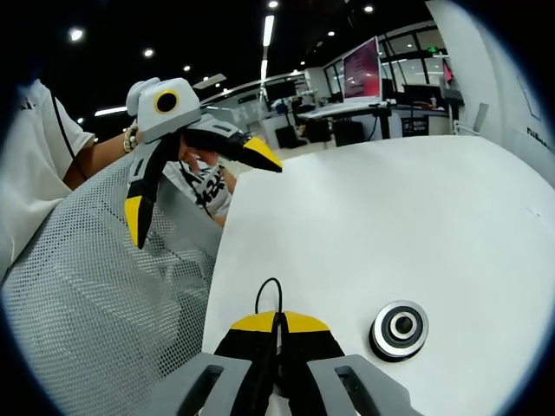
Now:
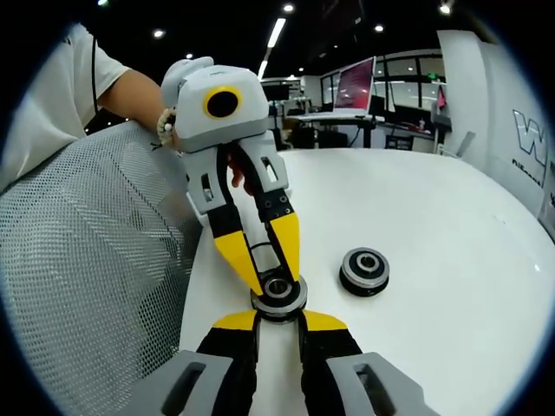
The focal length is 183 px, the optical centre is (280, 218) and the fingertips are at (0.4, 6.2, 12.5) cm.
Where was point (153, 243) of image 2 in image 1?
[160, 300]
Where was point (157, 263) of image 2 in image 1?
[167, 320]
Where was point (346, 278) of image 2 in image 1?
[377, 348]
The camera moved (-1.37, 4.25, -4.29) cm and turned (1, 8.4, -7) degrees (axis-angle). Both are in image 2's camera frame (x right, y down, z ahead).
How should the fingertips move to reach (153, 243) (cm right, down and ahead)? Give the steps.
Same point in image 1: (160, 300)
Lens distortion: too large to triangulate
Estimated depth ~ 16.0 cm
Right of the camera ~ -13.6 cm
Down from the camera ~ 2.7 cm
Offset = (right, down, depth) - fingertips = (-13.6, 2.7, 16.0) - (0.4, 6.2, 12.5) = (-14.0, -3.5, 3.5) cm
Would closing now pinch that exact spot? no
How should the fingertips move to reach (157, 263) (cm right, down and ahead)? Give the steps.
Same point in image 1: (167, 320)
Lens distortion: too large to triangulate
Estimated depth ~ 15.6 cm
Right of the camera ~ -12.8 cm
Down from the camera ~ 4.6 cm
Offset = (right, down, depth) - fingertips = (-12.8, 4.6, 15.6) - (0.4, 6.2, 12.5) = (-13.2, -1.6, 3.1) cm
Would closing now pinch that exact spot? no
